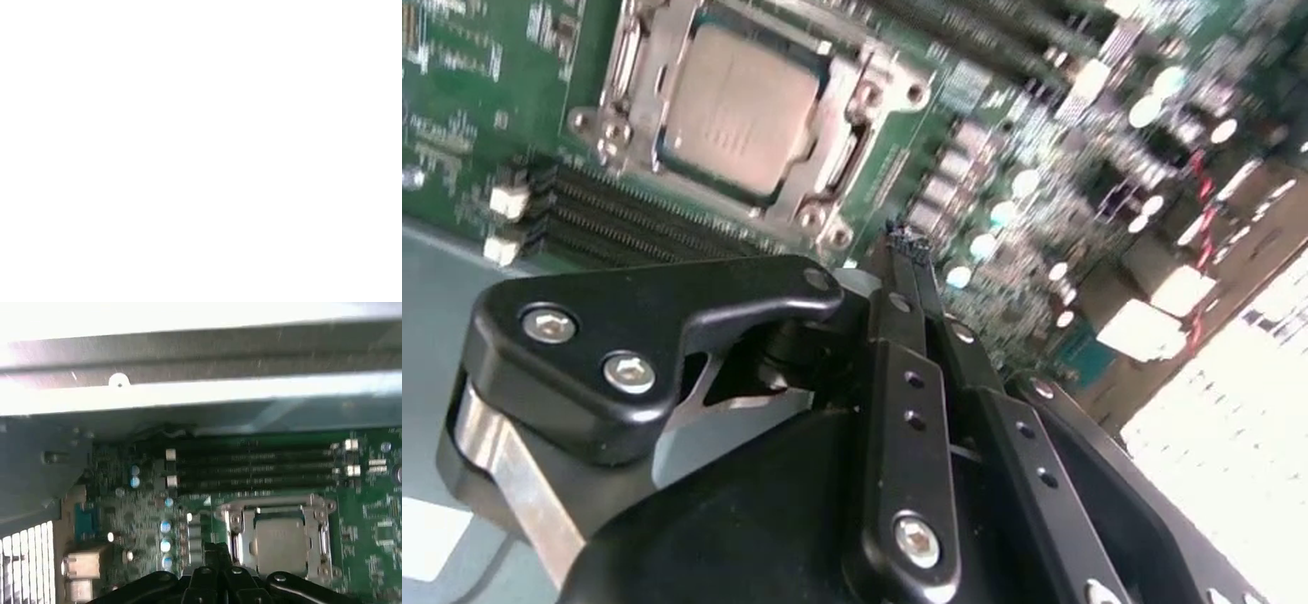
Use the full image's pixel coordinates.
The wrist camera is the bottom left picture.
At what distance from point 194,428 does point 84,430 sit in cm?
7.8

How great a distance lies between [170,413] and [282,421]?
7.8 cm

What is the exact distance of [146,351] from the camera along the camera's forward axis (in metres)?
0.060

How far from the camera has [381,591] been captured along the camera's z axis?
205 mm

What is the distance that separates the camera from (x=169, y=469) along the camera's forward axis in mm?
188

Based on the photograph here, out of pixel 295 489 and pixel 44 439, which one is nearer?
pixel 44 439

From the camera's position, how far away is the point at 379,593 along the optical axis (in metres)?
0.205

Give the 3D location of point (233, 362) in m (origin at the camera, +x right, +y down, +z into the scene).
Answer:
(0.008, -0.023, 0.061)

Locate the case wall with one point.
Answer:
[189, 396]

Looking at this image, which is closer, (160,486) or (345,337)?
(345,337)

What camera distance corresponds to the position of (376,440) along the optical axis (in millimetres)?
212

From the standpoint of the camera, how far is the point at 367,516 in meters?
0.208

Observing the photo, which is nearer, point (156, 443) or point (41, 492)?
point (41, 492)

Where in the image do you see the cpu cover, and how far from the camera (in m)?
[314, 506], 0.204 m

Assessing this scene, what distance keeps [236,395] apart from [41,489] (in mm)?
115

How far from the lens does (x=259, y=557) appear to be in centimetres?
19.8

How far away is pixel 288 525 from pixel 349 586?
0.249ft

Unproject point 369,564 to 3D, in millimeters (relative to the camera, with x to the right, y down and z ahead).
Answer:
(141, 90, 206)

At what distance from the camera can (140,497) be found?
20.7cm
